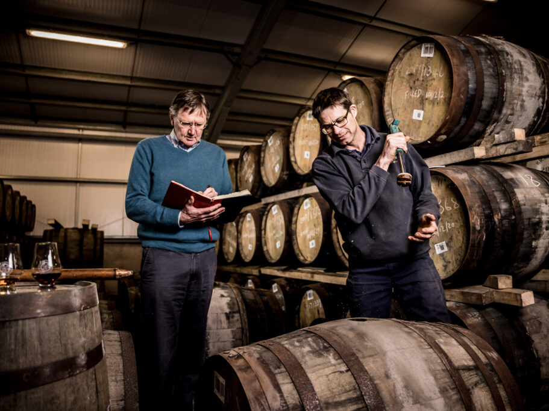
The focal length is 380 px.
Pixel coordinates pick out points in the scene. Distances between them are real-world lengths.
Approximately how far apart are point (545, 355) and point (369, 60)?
24.9 feet

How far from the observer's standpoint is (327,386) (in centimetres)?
138

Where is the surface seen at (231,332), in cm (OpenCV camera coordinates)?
(-34, 100, 294)

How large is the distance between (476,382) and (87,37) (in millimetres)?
8149

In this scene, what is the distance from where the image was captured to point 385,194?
212 cm

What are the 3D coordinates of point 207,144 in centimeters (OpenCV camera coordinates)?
(-44, -41, 248)

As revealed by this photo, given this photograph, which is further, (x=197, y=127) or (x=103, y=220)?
(x=103, y=220)

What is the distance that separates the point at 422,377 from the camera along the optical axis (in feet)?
4.68

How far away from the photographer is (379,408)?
132 centimetres

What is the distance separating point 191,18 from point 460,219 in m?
6.46

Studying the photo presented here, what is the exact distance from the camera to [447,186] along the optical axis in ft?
8.46

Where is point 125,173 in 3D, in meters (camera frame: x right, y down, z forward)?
(-4.60, -0.98, 11.48)

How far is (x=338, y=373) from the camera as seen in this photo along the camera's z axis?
55.8 inches

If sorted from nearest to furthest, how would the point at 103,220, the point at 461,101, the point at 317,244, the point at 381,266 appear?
the point at 381,266
the point at 461,101
the point at 317,244
the point at 103,220

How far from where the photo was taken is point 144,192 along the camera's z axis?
2225 millimetres

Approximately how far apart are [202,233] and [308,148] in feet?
7.08

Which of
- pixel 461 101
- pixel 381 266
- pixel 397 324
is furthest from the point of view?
pixel 461 101

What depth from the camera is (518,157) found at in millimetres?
2774

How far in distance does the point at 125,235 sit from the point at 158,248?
9878mm

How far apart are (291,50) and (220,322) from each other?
6827 millimetres

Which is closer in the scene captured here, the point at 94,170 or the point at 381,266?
the point at 381,266

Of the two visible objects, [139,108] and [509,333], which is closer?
[509,333]

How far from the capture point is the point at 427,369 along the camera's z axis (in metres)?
1.45
